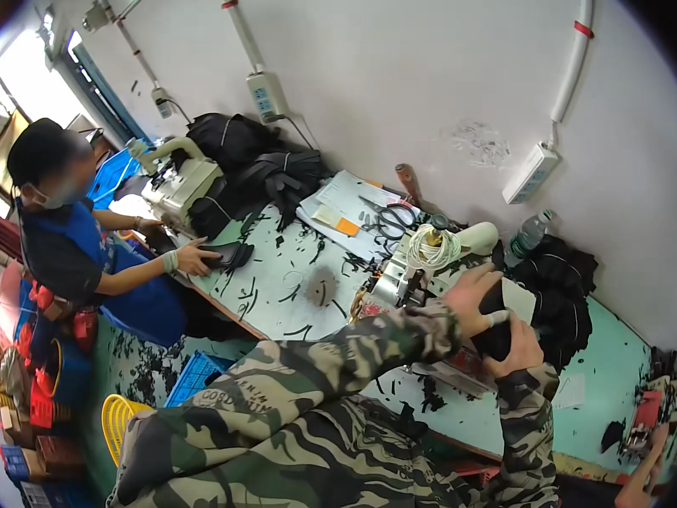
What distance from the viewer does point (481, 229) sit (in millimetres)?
418

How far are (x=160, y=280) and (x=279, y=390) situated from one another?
0.836 meters

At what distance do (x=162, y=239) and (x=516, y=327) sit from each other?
3.403 feet

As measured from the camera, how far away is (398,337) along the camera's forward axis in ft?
1.051

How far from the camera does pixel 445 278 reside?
49.3 centimetres

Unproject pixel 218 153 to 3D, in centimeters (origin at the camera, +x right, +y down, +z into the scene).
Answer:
(-42.0, -36.7, 80.9)

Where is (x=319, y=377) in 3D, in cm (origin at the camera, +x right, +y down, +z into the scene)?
(-2.1, 13.9, 27.0)

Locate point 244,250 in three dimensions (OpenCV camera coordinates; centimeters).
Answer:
(-26.9, -1.2, 71.7)

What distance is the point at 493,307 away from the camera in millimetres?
354

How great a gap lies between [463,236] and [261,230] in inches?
23.63

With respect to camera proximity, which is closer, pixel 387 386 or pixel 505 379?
pixel 505 379

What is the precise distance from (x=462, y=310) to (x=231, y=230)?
0.743m

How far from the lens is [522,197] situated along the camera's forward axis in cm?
47.0

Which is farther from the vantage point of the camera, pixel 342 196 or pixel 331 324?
pixel 342 196

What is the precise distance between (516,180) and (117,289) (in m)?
1.133

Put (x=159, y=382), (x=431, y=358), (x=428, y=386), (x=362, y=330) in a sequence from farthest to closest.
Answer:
1. (x=159, y=382)
2. (x=428, y=386)
3. (x=362, y=330)
4. (x=431, y=358)

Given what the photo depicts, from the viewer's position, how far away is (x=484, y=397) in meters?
0.485

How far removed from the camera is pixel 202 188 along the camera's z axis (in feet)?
2.458

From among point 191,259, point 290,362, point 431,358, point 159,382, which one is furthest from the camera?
point 159,382

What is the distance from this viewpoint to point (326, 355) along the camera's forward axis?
29.8cm

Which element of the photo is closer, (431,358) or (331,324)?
(431,358)

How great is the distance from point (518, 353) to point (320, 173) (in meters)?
0.697

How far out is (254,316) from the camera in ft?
2.143
